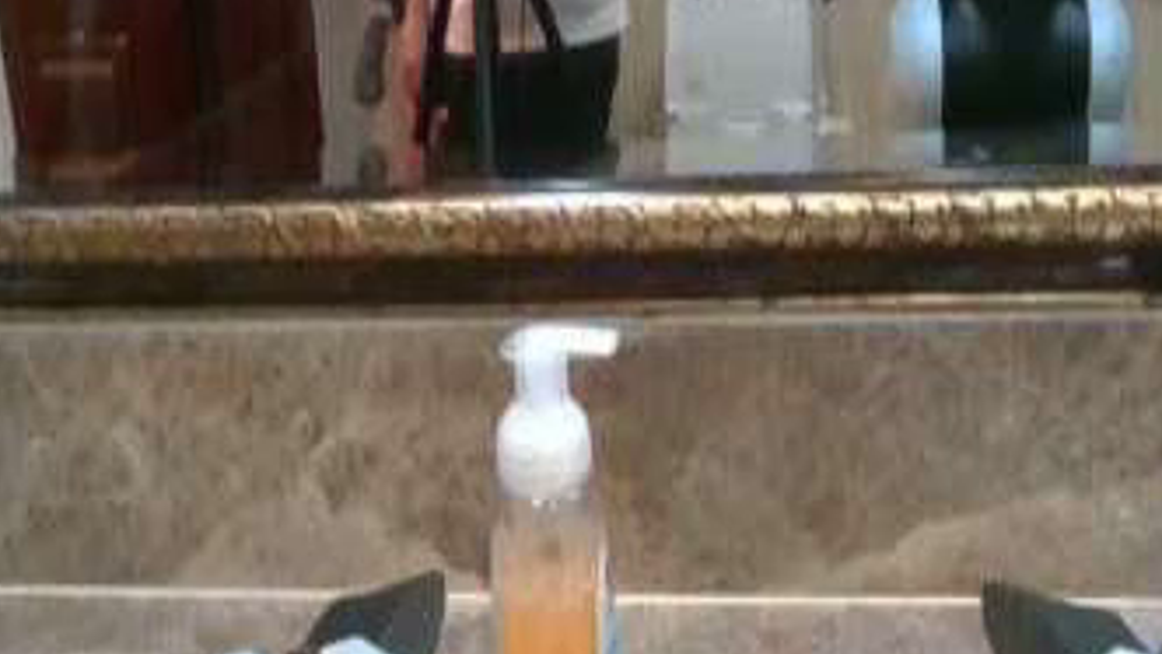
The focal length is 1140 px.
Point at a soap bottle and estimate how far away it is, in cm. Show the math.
Location: (547, 550)
Edges: (495, 529), (603, 529)
Span in the image = 603 - 495 = 108 px
Actual span: about 4.7 cm
Distance from the camera = focal length * actual span / span in the image = 1140 * 4.7 / 108 = 49.6 cm
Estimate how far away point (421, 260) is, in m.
0.588
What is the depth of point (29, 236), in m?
0.603
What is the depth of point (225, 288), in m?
0.603
